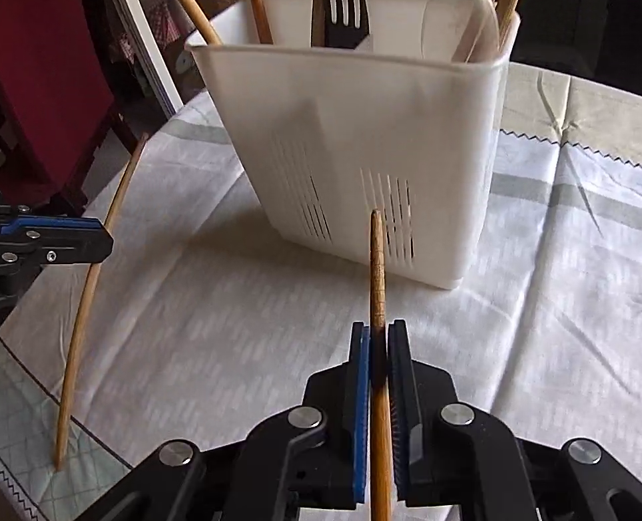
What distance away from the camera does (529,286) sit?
0.761 ft

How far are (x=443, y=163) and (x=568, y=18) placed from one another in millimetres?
1807

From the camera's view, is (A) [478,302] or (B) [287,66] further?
(A) [478,302]

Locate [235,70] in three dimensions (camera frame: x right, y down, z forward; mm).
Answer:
(-39, -81, 162)

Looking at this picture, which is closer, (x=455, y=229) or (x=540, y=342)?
(x=455, y=229)

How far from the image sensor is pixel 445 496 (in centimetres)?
6.7

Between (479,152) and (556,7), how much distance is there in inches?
69.41

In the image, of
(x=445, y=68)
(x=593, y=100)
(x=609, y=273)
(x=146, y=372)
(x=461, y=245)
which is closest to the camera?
(x=445, y=68)

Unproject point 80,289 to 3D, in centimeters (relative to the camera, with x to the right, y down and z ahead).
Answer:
(-21.0, 2.7, 31.2)

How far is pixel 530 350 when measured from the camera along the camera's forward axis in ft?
0.689

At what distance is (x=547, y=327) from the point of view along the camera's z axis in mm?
214

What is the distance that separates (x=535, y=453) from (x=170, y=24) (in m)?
1.330

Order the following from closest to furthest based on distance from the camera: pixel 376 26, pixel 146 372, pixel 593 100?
pixel 376 26, pixel 146 372, pixel 593 100

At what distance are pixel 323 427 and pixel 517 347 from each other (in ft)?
0.571

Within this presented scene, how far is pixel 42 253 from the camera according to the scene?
0.510 feet

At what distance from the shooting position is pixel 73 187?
980 millimetres

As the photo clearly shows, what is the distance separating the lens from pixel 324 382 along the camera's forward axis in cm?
9.9

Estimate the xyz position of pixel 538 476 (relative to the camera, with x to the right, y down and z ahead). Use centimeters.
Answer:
(4.1, 4.3, 6.4)

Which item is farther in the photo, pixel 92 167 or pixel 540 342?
pixel 92 167

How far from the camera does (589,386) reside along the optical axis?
188mm

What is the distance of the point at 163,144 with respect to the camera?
0.395 meters

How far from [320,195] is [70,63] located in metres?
1.093

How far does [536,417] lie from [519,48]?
1827 mm
